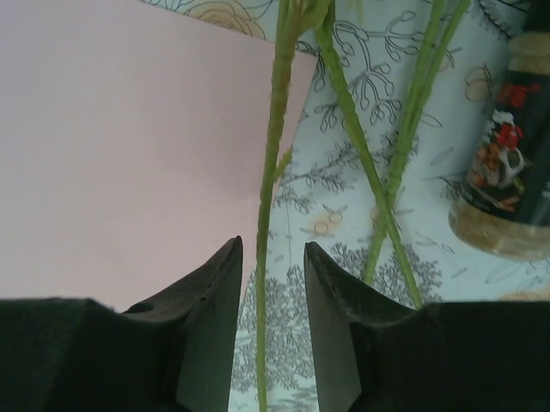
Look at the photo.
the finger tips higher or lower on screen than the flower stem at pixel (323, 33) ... lower
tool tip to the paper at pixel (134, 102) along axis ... 4.8 cm
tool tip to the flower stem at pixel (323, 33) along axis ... 5.3 cm
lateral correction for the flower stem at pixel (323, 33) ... right 2.0 cm
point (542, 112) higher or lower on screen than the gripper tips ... higher
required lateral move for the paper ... left
